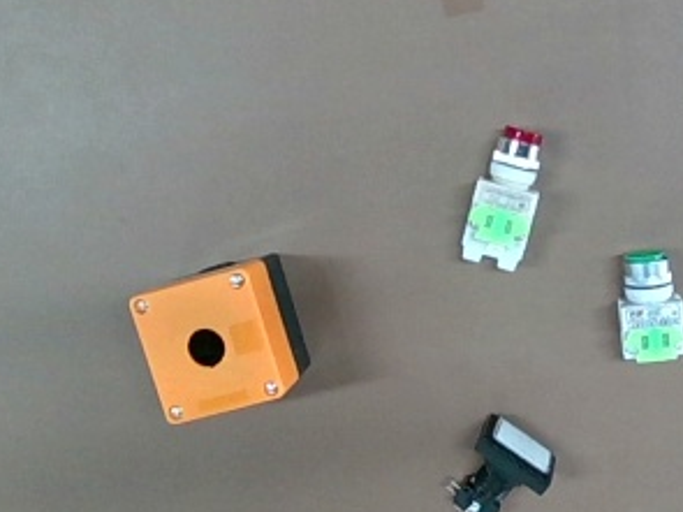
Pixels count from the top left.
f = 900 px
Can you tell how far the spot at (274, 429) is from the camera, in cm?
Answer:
The spot at (274, 429) sits about 59.3 cm away.
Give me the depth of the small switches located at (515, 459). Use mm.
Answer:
Its depth is about 529 mm.
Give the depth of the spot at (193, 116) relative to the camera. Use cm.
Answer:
Maybe 57.1 cm.
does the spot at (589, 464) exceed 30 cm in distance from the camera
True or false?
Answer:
true
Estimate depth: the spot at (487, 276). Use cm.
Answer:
Depth: 54.8 cm.
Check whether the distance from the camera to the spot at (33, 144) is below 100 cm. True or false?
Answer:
true
